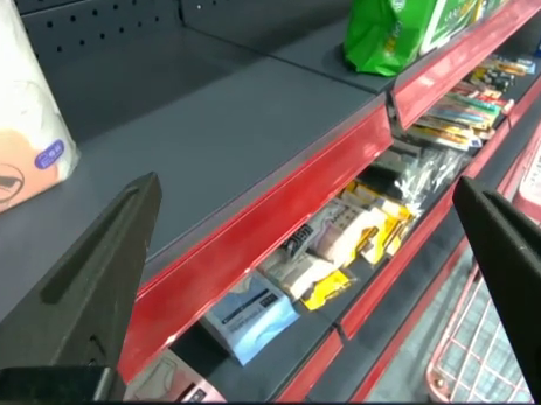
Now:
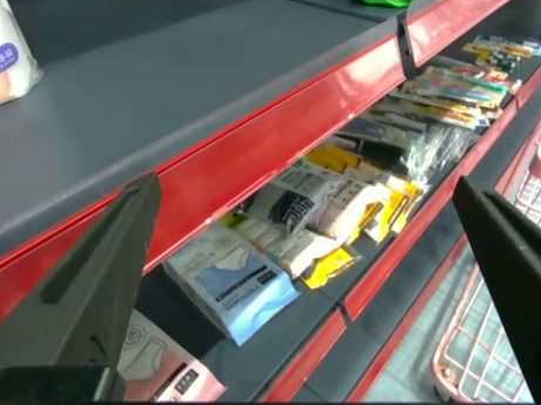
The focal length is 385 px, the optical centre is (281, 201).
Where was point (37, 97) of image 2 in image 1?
[78, 177]
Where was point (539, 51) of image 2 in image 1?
[532, 69]
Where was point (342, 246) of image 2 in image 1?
[340, 269]
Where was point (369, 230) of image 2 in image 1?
[365, 253]
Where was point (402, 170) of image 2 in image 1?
[397, 194]
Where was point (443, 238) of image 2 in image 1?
[438, 252]
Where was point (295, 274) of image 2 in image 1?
[295, 297]
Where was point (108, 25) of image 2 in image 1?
[130, 94]
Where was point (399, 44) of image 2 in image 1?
[387, 112]
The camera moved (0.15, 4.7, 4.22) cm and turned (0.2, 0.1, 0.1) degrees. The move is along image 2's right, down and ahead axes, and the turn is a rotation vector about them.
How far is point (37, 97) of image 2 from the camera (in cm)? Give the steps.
In image 1: (78, 177)
Lens distortion: small
With the camera's turn undone = (78, 177) rotated by (-0.2, -0.1, -0.1) degrees = (77, 179)
Parallax in y = 179 - 97 = 82 px
Pixels from centre = 179 - 201 = -22 px
Depth = (focal length × move down - pixels from centre × move ahead) / parallax = (385 × 4.7 - (-22) × 4.22) / 82 = (1809.5 - (-92.84)) / 82 = 1902.34 / 82 = 23.2 cm
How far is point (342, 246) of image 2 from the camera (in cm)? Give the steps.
In image 1: (340, 269)
Lens distortion: small
With the camera's turn undone = (340, 269) rotated by (-0.2, -0.1, -0.1) degrees = (339, 270)
Parallax in y = 270 - 246 = 24 px
Pixels from centre = 270 - 201 = 69 px
Depth = (focal length × move down - pixels from centre × move ahead) / parallax = (385 × 4.7 - 69 × 4.22) / 24 = (1809.5 - 291.18) / 24 = 1518.32 / 24 = 63.3 cm
